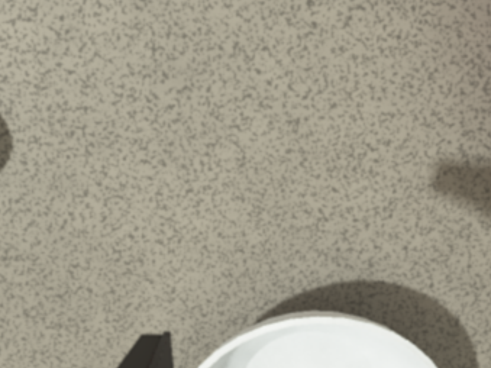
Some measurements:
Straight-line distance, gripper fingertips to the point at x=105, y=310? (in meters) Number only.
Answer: 0.198
